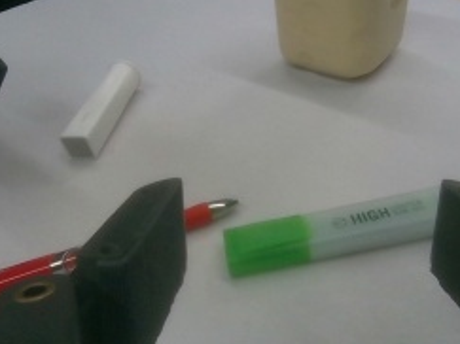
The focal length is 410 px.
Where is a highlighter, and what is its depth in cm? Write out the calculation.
Location: (273, 244)
Edges: (329, 211), (338, 254)
Apparent size = sqrt((338 - 329)^2 + (254 - 211)^2) = 44 px
Actual size: about 2.1 cm
Distance from the camera = focal length * actual size / apparent size = 410 * 2.1 / 44 = 19.6 cm
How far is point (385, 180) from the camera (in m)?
0.238
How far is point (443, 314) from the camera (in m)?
0.176
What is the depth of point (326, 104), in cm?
29.8
